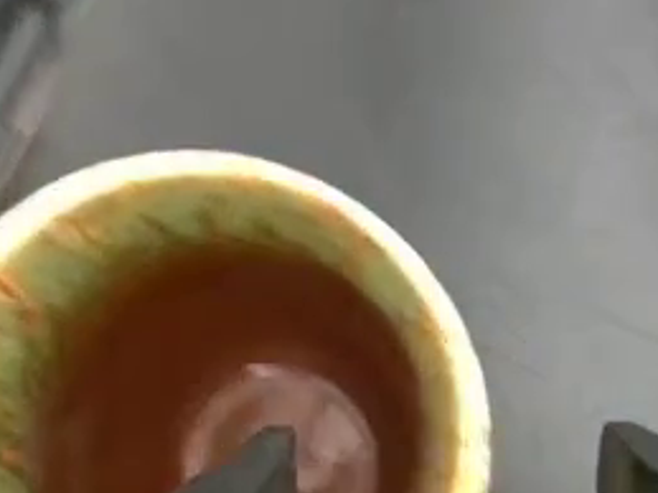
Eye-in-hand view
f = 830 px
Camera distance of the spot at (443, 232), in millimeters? That's 256 millimeters.
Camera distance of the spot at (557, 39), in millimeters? That's 272 millimeters.
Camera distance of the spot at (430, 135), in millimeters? That's 266 millimeters.
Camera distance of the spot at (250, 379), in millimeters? That's 241 millimeters.
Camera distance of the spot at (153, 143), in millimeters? That's 275 millimeters.
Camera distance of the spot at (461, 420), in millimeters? That's 131 millimeters.
